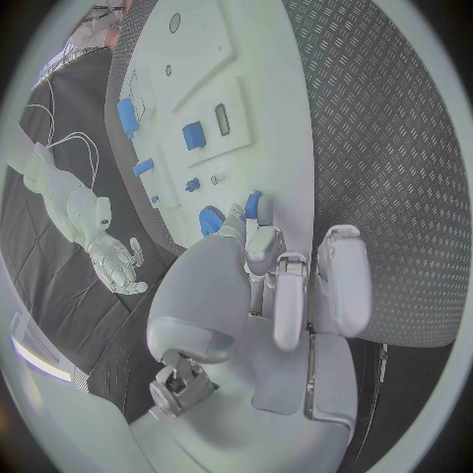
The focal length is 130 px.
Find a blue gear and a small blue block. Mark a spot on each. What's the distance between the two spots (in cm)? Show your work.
Blue gear: pixel (211, 219), depth ≈ 18.9 cm
Small blue block: pixel (194, 137), depth ≈ 12.1 cm
Difference in the image plane ≈ 6.4 cm
Depth difference = 18.9 - 12.1 = 6.8 cm
Total distance = √(difference in the image plane² + depth difference²) = √(6.4² + 6.8²) = 9.3 cm
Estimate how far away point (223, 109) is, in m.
0.103
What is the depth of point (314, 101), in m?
0.073
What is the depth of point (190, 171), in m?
0.179
